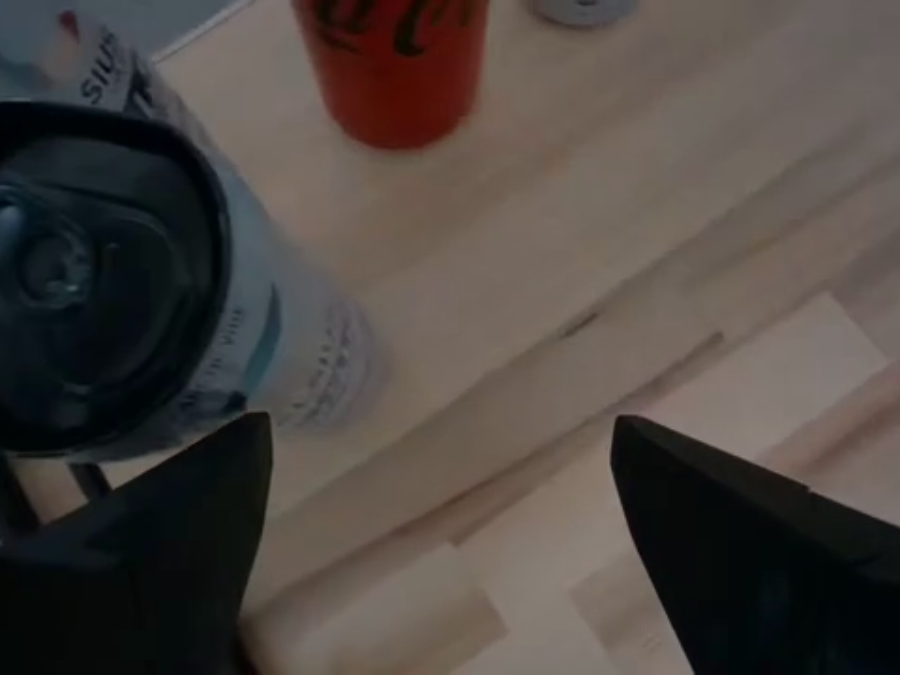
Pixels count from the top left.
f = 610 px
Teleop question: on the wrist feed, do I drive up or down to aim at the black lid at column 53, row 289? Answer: up
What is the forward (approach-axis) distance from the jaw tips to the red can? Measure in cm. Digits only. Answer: 10.0
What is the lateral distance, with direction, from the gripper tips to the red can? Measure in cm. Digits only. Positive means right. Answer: -1.3
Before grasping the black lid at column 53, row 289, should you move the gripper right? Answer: No.
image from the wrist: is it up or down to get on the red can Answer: up
